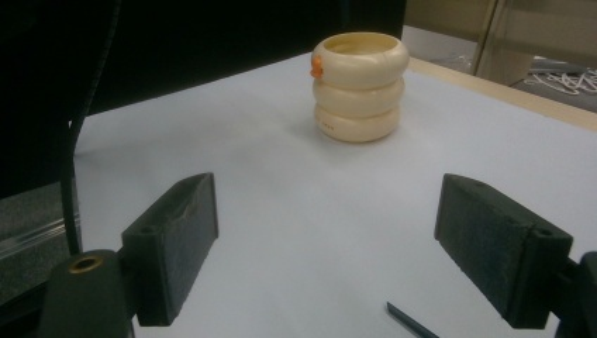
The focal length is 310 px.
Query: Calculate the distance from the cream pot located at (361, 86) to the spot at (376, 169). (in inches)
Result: Somewhere around 3.3 inches.
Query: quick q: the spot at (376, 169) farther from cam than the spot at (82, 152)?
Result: No.
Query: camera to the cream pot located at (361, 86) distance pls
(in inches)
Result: Depth: 11.9 inches.
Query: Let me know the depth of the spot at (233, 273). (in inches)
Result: Estimated at 9.1 inches.
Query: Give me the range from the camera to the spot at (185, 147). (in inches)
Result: 14.4 inches or so.
